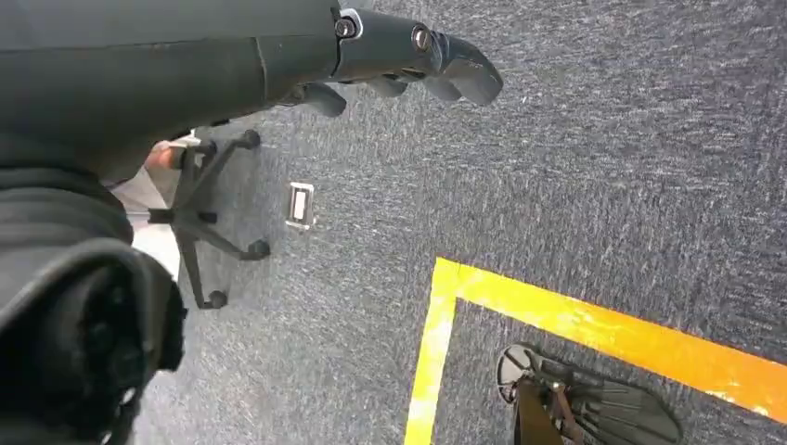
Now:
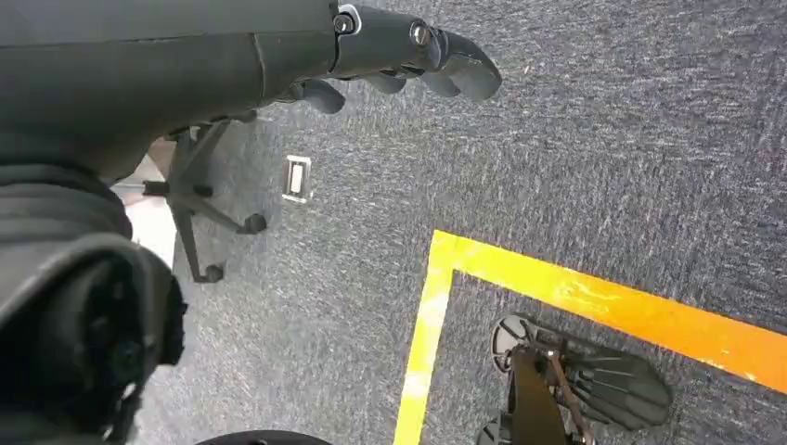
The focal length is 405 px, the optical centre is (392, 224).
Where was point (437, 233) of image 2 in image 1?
[439, 260]
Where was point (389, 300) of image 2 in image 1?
[392, 328]
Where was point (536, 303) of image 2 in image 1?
[541, 333]
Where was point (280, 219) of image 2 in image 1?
[284, 245]
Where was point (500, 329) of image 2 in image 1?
[505, 359]
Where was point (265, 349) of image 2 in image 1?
[269, 377]
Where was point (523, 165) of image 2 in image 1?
[524, 193]
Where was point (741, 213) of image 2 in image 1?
[742, 243]
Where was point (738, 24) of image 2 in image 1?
[730, 57]
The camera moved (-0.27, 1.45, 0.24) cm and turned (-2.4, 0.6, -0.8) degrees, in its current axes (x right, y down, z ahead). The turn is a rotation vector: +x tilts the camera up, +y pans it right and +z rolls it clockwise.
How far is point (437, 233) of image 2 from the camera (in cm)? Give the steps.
In image 1: (439, 260)
Lens distortion: small
With the camera's turn undone = (439, 260) rotated by (2.4, -0.6, 0.8) degrees = (434, 244)
Shift in y = 244 − 233 = 11 px
Pixels from centre = 244 − 224 = 20 px
Depth = (focal length × move down − pixels from centre × move ahead) ÷ shift = (405 × 1.45 − 20 × 0.24) ÷ 11 = (587.25 − 4.8) ÷ 11 = 582.45 ÷ 11 = 53.0 cm
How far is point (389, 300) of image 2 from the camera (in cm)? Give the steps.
In image 1: (392, 328)
Lens distortion: small
With the camera's turn undone = (392, 328) rotated by (2.4, -0.6, 0.8) degrees = (386, 310)
Shift in y = 310 − 300 = 10 px
Pixels from centre = 310 − 224 = 86 px
Depth = (focal length × move down − pixels from centre × move ahead) ÷ shift = (405 × 1.45 − 86 × 0.24) ÷ 10 = (587.25 − 20.64) ÷ 10 = 566.61 ÷ 10 = 56.7 cm
